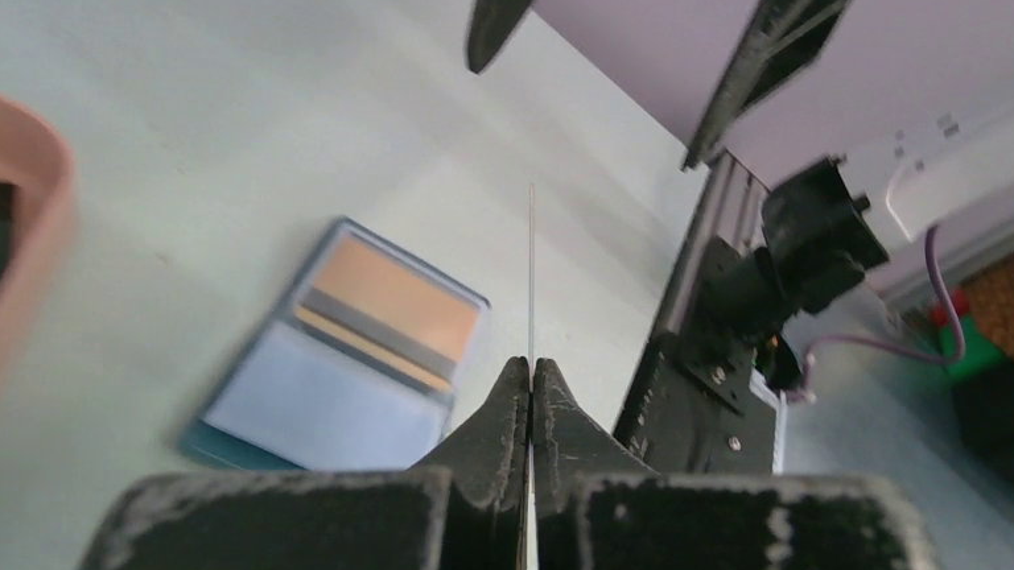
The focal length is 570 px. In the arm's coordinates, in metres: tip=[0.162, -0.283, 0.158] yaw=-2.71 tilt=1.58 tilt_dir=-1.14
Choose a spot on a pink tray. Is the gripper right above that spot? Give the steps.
Pink tray: at (24, 156)
Where the gripper would land: (358, 531)
Offset right in the image ~ -0.175 m
Offset up in the image ~ 0.116 m
Image right, in the arm's axes = (cos(yaw), sin(yaw)) = (cos(-2.71), sin(-2.71)) = (-0.908, -0.418)
Image up, in the arm's axes = (-sin(yaw), cos(yaw)) = (0.418, -0.908)
Move = offset right * image right + offset up * image up = -0.175 * (-0.908, -0.418) + 0.116 * (0.418, -0.908) = (0.207, -0.032) m
Goal = tip + move = (0.162, -0.283) + (0.207, -0.032) = (0.369, -0.315) m
Distance to move = sqrt(0.207**2 + (-0.032)**2) = 0.209 m
Lined up (within 0.02 m)? 0.209 >= 0.02, so no
